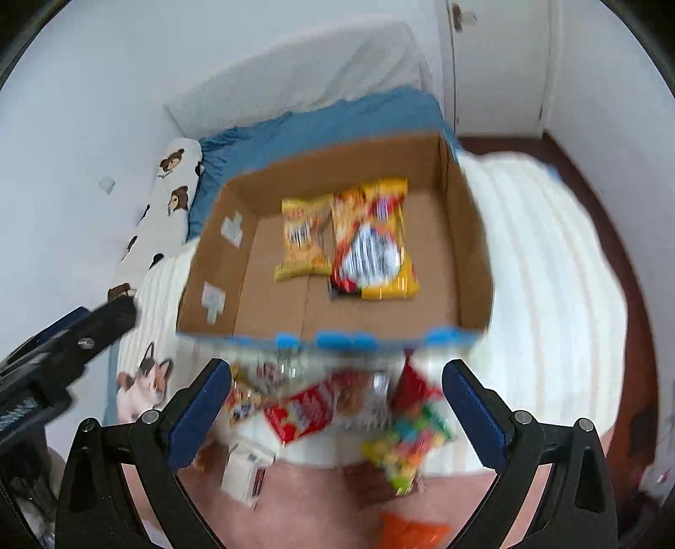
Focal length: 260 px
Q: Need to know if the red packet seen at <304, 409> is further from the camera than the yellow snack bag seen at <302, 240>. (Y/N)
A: N.
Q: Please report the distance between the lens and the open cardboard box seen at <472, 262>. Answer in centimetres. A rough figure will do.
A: 23 centimetres.
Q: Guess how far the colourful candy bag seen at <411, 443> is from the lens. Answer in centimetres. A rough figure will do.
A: 23 centimetres.
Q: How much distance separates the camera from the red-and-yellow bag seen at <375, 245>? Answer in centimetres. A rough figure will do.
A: 30 centimetres.
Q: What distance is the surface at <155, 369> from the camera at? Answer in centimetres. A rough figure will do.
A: 36 centimetres.
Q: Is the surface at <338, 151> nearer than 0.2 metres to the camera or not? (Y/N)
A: N.
